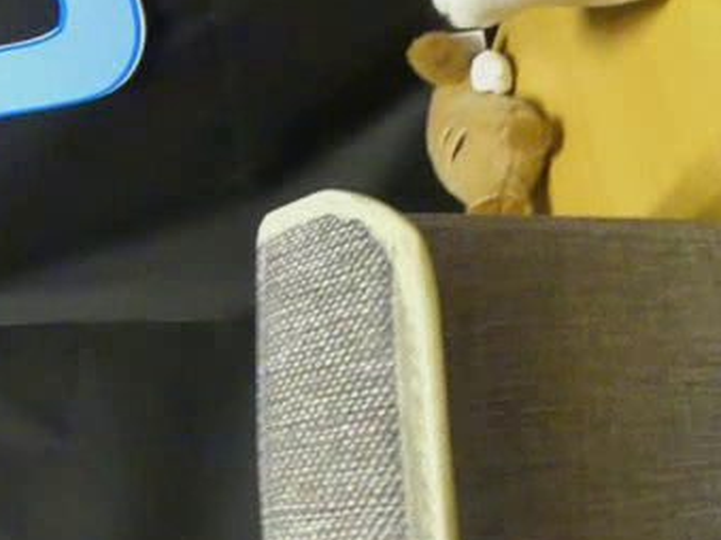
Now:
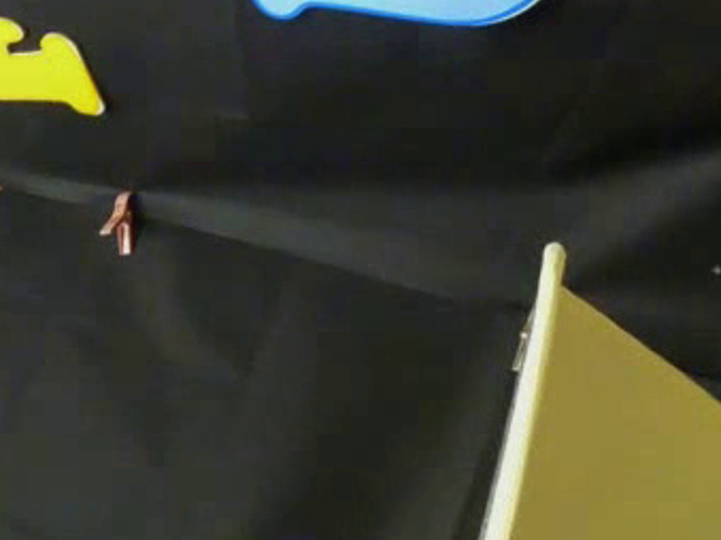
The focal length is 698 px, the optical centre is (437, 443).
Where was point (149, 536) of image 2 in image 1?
out of view
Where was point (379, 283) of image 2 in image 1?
[153, 326]
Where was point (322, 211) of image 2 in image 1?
[81, 277]
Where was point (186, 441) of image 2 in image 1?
[39, 512]
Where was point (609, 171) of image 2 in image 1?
[303, 165]
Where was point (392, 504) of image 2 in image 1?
[225, 519]
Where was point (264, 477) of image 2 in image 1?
[112, 525]
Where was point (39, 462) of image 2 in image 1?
out of view
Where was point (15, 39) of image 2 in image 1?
out of view
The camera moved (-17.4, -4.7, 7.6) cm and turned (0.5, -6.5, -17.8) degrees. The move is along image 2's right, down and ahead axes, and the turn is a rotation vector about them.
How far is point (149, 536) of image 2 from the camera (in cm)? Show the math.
In image 1: out of view, so can't triangulate
Depth ≈ 102.1 cm
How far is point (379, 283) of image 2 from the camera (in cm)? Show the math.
In image 1: (153, 326)
Lens distortion: too large to triangulate
Depth ≈ 108.0 cm
